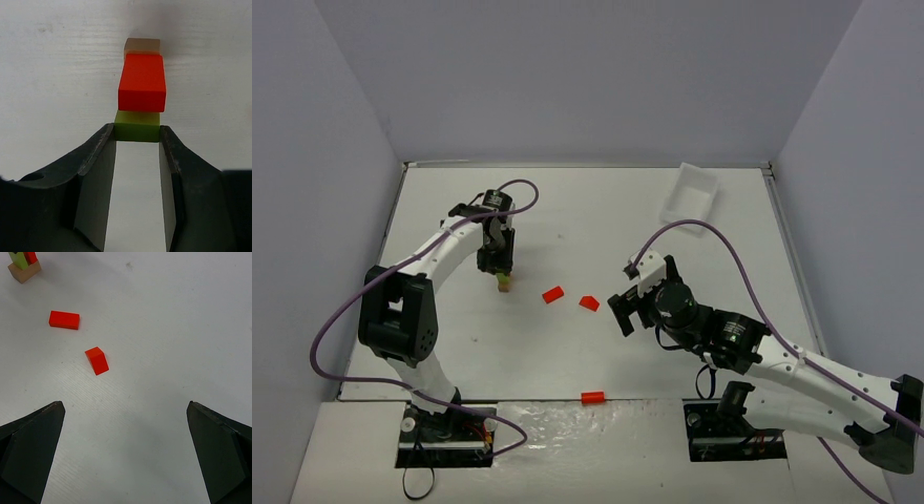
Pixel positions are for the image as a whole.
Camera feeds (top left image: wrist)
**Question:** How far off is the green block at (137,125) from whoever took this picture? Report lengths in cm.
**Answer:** 13.5

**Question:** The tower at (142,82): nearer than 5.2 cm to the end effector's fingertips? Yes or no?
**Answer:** Yes

